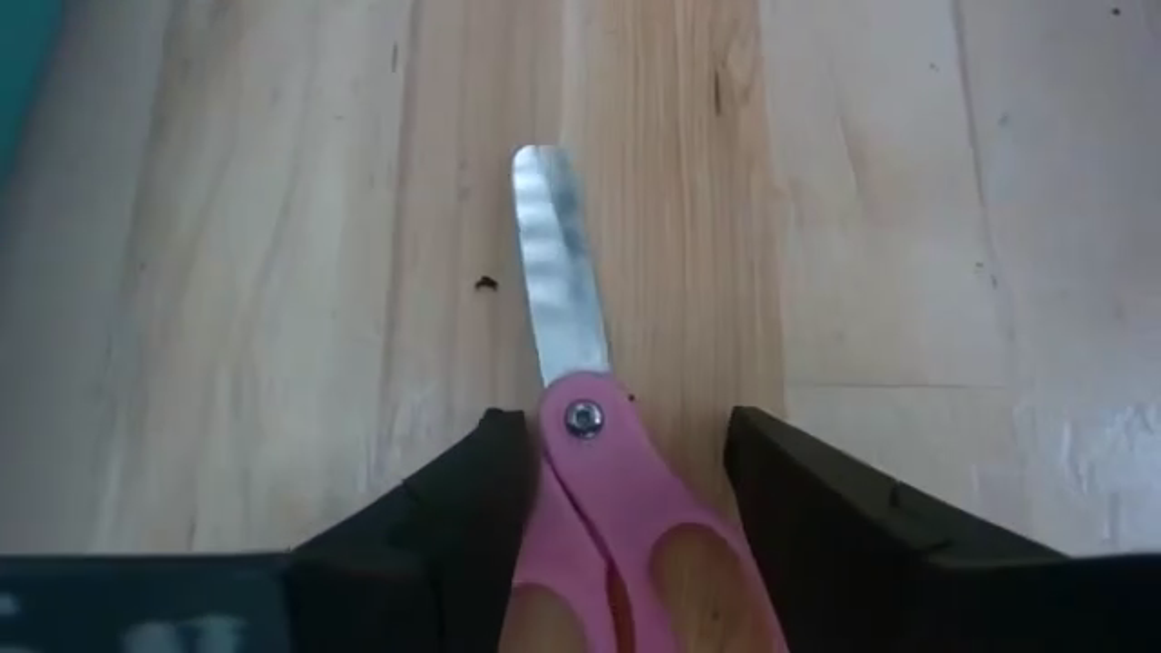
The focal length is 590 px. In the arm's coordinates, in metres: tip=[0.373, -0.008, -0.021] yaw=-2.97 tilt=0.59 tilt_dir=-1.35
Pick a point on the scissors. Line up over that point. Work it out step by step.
Scissors: at (585, 445)
Where the gripper would land: (638, 434)
Gap right in the image ≈ -0.010 m
Gap up in the image ≈ -0.002 m
Image right, in the arm's axes = (cos(yaw), sin(yaw)) = (cos(-2.97), sin(-2.97)) = (-0.985, -0.171)
Image up, in the arm's axes = (-sin(yaw), cos(yaw)) = (0.171, -0.985)
Move = gap right · image right + gap up · image up = -0.010 · (-0.985, -0.171) + (-0.002) · (0.171, -0.985) = (0.010, 0.004) m
Goal = tip + move = (0.373, -0.008) + (0.010, 0.004) = (0.383, -0.004) m
Length of the move = √(0.010² + 0.004²) = 0.011 m
Lined up to begin with (within 0.02 m)? 0.011 < 0.02, so yes
